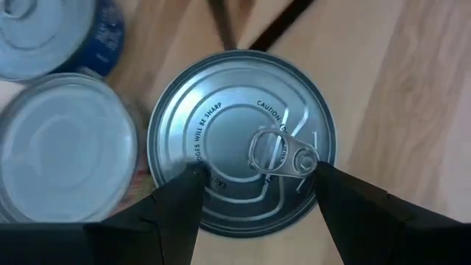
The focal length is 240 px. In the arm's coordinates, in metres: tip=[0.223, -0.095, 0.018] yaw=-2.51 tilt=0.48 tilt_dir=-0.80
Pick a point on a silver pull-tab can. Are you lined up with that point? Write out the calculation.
Silver pull-tab can: at (243, 140)
Spot straight below the gripper: (259, 176)
Error right in the picture ≈ -0.008 m
Error up in the picture ≈ 0.017 m
Picture right, in the arm's axes = (cos(yaw), sin(yaw)) = (cos(-2.51), sin(-2.51)) = (-0.807, -0.590)
Picture up, in the arm's axes = (-sin(yaw), cos(yaw)) = (0.590, -0.807)
Move = error right × picture right + error up × picture up = -0.008 × (-0.807, -0.590) + 0.017 × (0.590, -0.807) = (0.016, -0.009) m
Goal = tip + move = (0.223, -0.095) + (0.016, -0.009) = (0.239, -0.104) m
Length of the move = √(0.016² + (-0.009)²) = 0.018 m
Lined up (within 0.02 m)? 0.018 < 0.02, so yes
